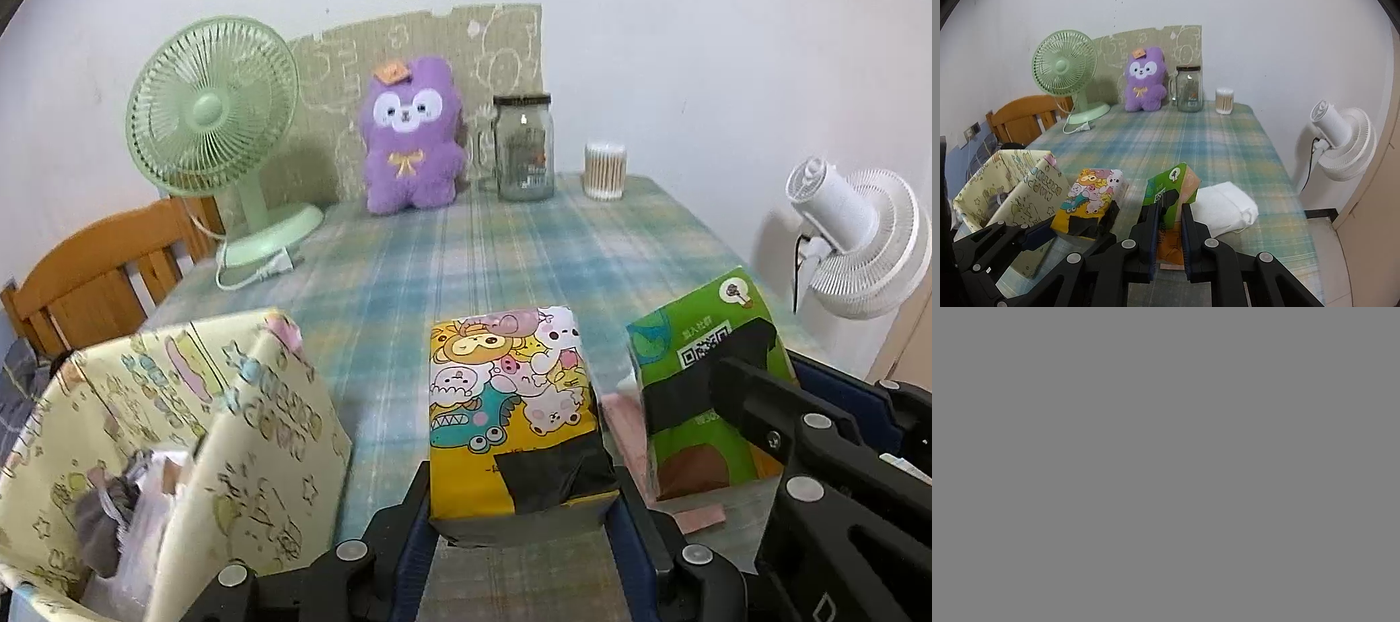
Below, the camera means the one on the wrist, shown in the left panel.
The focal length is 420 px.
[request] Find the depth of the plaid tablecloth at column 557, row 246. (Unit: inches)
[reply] About 15.8 inches.
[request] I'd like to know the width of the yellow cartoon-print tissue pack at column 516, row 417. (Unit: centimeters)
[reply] About 4.7 centimeters.
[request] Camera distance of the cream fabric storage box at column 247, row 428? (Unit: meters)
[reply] About 0.119 meters.
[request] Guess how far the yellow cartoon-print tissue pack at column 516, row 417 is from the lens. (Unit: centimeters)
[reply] About 11.5 centimeters.
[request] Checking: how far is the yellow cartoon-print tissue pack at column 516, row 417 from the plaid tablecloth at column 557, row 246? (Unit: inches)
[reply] About 12.5 inches.
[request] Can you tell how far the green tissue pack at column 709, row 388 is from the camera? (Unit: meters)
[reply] About 0.122 meters.
